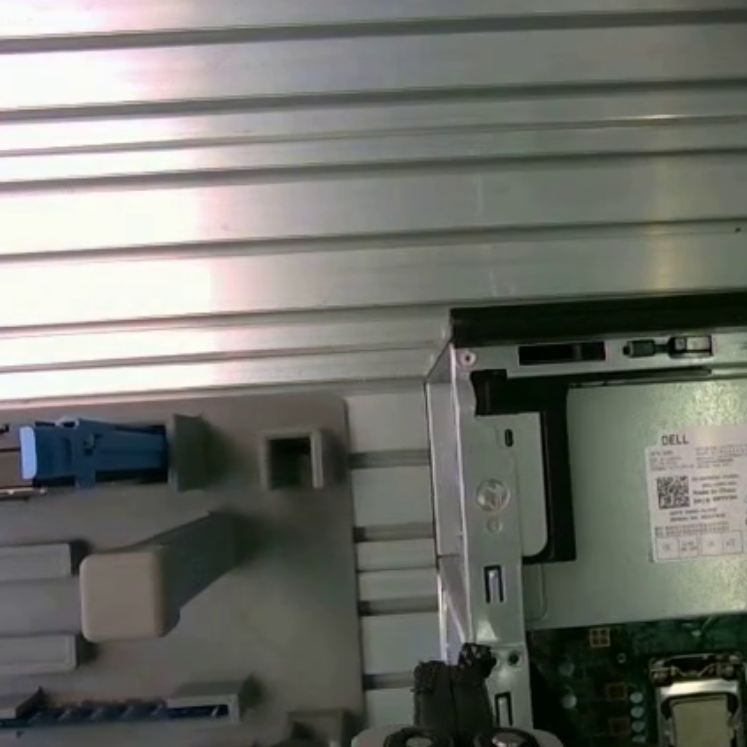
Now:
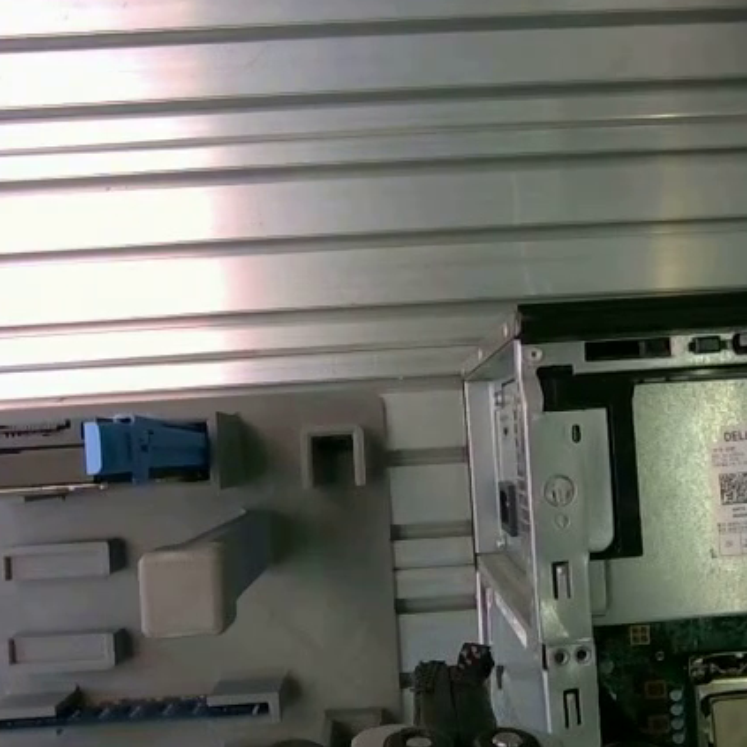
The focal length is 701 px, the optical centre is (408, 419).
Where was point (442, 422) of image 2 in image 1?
[405, 425]
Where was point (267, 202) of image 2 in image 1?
[235, 204]
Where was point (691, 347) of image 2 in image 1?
[625, 350]
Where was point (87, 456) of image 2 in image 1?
[23, 460]
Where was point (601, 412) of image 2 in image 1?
[534, 416]
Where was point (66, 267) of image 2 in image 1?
[30, 270]
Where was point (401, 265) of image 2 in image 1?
[365, 268]
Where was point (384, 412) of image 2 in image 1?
[346, 414]
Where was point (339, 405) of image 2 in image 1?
[302, 407]
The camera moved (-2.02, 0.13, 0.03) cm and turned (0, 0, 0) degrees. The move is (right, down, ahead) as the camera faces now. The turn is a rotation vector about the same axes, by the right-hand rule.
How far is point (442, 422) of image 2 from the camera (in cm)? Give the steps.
Match in image 1: (405, 425)
Lens distortion: small
With the camera's turn undone = (405, 425) rotated by (0, 0, 0) degrees = (405, 425)
Parallax in x = 405 − 442 = -37 px
Pixels from centre = 405 − 408 = -3 px
Depth = (focal length × move right − pixels from centre × move ahead) / parallax = (701 × (-2.02) − (-3) × 0.03) / (-37) = (-1416.02 − (-0.09)) / (-37) = -1415.93 / (-37) = 38.3 cm
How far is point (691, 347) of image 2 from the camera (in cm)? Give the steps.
Match in image 1: (625, 350)
Lens distortion: small
With the camera's turn undone = (625, 350) rotated by (0, 0, 0) degrees = (625, 350)
Parallax in x = 625 − 691 = -66 px
Pixels from centre = 625 − 408 = 217 px
Depth = (focal length × move right − pixels from centre × move ahead) / parallax = (701 × (-2.02) − 217 × 0.03) / (-66) = (-1416.02 − 6.51) / (-66) = -1422.53 / (-66) = 21.6 cm
